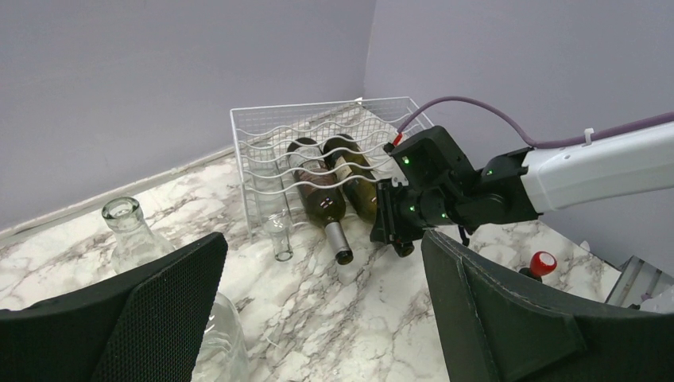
tool tip to the bottle at (323, 203) along axis (inches) ... 11.5
